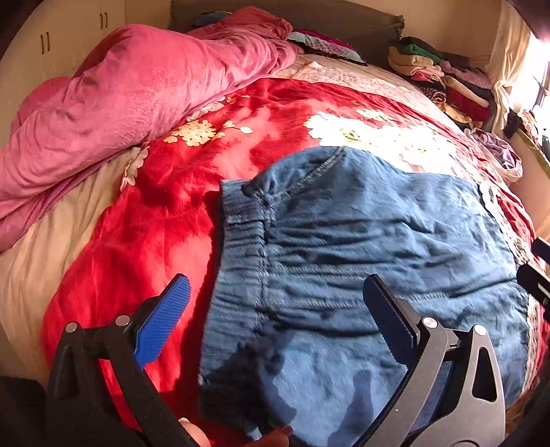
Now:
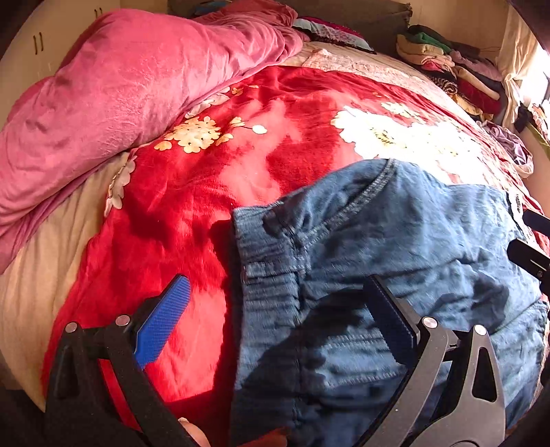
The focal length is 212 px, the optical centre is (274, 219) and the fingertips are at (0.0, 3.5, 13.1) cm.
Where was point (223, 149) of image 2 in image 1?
[217, 143]
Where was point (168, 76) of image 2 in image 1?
[175, 85]
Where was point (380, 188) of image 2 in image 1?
[330, 165]
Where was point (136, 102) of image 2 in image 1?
[149, 105]
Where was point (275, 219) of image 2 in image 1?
[250, 185]
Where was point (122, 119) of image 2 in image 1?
[137, 117]
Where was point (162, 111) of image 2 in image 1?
[168, 114]
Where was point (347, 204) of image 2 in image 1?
[304, 177]
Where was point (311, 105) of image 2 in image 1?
[291, 111]
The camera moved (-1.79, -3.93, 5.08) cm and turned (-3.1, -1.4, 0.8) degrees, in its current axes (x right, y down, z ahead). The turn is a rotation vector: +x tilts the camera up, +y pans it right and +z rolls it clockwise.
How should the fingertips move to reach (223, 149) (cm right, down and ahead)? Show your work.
In image 1: (217, 143)
Lens distortion: too large to triangulate
Depth by eye ≈ 18.6 cm
Right of the camera ≈ -4.7 cm
Down from the camera ≈ -6.5 cm
Offset = (right, down, depth) - fingertips = (-4.7, -6.5, 18.6) - (0.0, 3.5, 13.1) = (-4.7, -10.0, 5.5) cm
Between the fingers? no
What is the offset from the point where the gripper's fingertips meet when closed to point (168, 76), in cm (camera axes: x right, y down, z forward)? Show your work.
In image 1: (175, 85)
Lens distortion: too large to triangulate
Depth by eye ≈ 20.0 cm
Right of the camera ≈ -13.6 cm
Down from the camera ≈ -18.3 cm
Offset = (right, down, depth) - fingertips = (-13.6, -18.3, 20.0) - (0.0, 3.5, 13.1) = (-13.6, -21.8, 6.9) cm
Between the fingers? no
